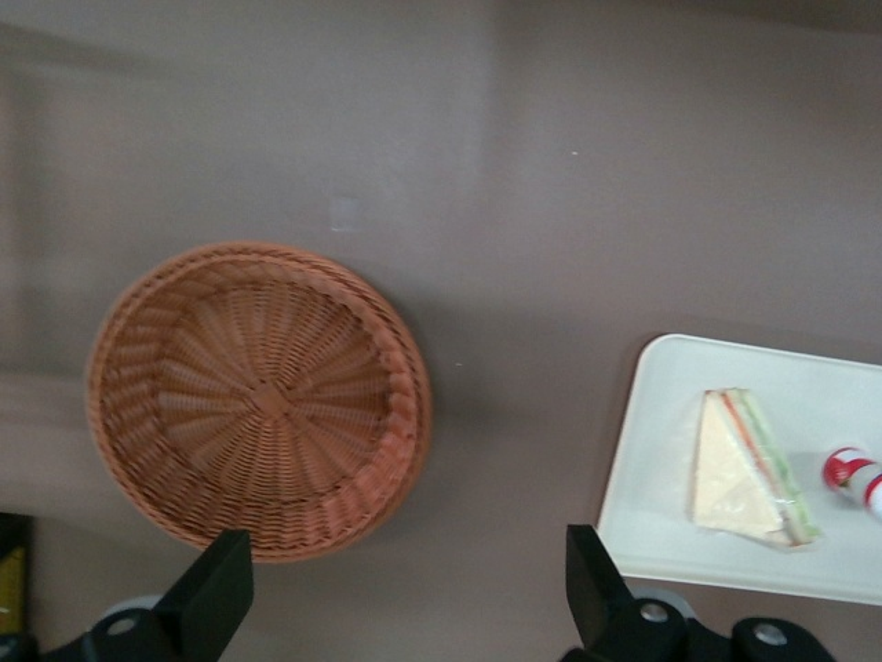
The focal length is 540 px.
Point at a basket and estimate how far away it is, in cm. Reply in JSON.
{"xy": [262, 400], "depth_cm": 50.8}
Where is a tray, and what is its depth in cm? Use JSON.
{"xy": [819, 400], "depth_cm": 54.9}
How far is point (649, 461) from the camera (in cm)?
55.2
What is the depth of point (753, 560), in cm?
58.3
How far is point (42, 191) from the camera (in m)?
0.47
